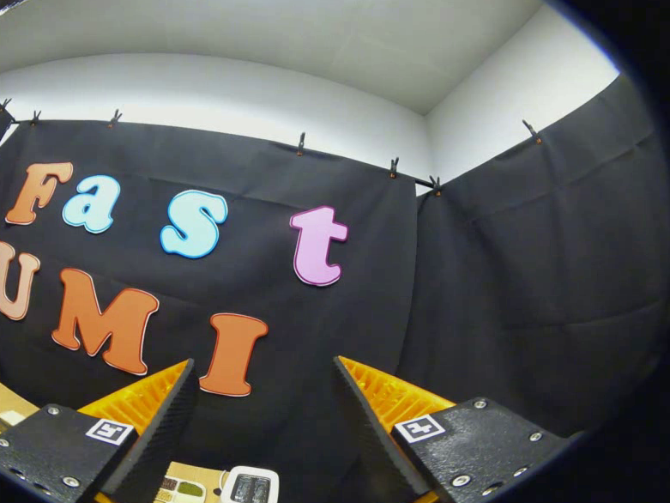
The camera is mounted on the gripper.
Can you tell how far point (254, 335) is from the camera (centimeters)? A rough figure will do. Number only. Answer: 68
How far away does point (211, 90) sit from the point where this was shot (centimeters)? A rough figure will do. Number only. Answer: 145
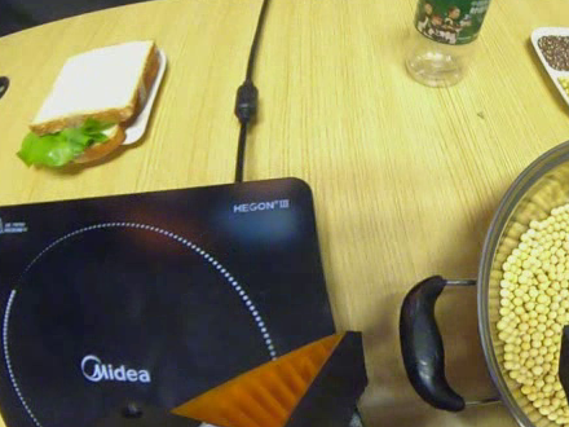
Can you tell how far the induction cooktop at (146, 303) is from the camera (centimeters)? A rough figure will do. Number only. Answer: 24
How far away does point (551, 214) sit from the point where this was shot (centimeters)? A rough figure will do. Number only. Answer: 24
